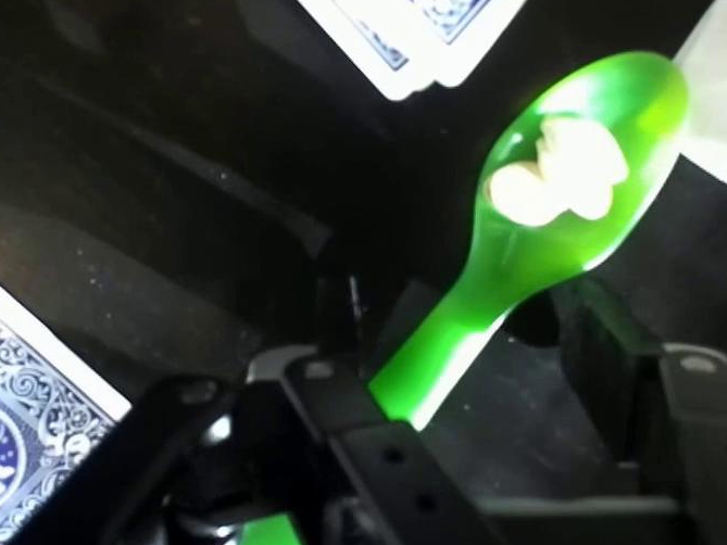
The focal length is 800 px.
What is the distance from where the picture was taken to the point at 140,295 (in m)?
0.167

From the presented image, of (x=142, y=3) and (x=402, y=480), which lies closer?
(x=402, y=480)

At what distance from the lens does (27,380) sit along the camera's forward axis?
16.7 centimetres

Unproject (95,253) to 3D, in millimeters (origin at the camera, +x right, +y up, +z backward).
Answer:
(-57, 4, -165)

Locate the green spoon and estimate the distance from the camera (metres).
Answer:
(536, 251), 0.158 metres

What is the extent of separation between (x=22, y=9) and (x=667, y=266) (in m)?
0.147

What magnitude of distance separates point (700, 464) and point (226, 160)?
0.349 feet

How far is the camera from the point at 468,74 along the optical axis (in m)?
0.167

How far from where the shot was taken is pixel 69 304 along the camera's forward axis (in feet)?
0.546

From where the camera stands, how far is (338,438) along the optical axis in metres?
0.101

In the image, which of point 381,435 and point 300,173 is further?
point 300,173

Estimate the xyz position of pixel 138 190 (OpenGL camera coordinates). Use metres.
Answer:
(-0.047, 0.017, -0.164)

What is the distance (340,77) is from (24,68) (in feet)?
0.213

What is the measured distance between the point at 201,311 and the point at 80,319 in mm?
26

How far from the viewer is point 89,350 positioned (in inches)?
6.62

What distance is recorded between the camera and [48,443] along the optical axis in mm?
169

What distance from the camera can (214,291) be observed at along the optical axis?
0.554 ft
